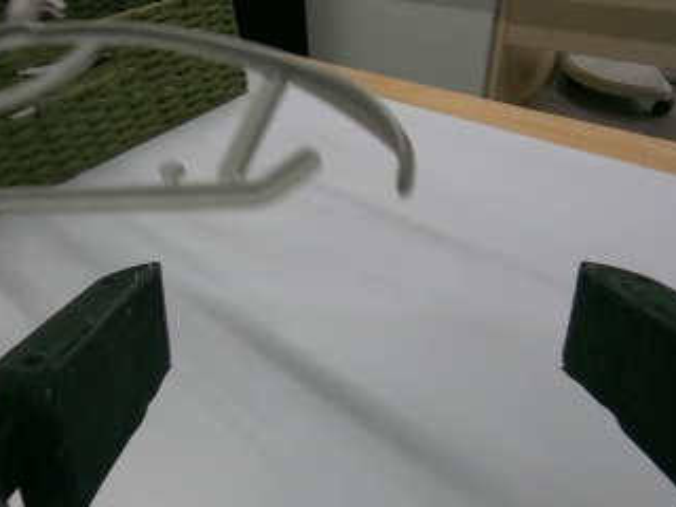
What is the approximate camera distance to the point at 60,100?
1.314ft

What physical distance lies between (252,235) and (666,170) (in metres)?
0.359

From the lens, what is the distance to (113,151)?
0.453 metres

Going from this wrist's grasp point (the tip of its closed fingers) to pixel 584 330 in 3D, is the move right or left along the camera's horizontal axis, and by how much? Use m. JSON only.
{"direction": "right", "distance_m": 0.043}

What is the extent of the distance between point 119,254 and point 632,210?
15.05 inches

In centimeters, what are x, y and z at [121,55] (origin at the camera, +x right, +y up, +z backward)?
(-20.5, 18.7, -42.6)

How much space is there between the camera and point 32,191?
39.9cm

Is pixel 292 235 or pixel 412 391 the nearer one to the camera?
pixel 412 391

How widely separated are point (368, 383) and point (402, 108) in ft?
1.091

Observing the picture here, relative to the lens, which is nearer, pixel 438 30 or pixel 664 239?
pixel 664 239

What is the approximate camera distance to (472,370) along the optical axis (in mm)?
250

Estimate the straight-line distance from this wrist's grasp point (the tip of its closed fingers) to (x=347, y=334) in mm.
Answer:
167

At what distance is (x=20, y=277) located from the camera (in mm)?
332

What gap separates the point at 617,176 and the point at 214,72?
16.19 inches

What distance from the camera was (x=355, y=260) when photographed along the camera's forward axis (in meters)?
0.321

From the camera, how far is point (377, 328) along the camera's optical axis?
0.276 meters

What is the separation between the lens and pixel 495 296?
0.945ft

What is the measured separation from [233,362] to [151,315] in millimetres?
189

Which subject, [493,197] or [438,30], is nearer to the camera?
[493,197]

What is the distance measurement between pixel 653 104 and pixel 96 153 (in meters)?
1.897

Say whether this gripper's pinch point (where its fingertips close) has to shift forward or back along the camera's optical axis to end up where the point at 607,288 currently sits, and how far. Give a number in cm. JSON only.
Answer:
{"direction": "back", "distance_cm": 2.7}

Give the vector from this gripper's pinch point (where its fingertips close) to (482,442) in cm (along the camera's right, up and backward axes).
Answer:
(6.4, -8.4, -10.8)

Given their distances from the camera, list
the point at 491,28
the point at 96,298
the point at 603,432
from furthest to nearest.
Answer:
the point at 491,28 → the point at 603,432 → the point at 96,298

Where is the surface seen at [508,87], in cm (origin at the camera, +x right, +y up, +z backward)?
(57.9, 56.6, -157.7)

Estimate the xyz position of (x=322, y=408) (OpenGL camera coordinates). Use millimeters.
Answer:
(-8, -81, -239)

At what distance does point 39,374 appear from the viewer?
0.188 feet

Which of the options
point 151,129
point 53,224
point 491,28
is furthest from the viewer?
point 491,28
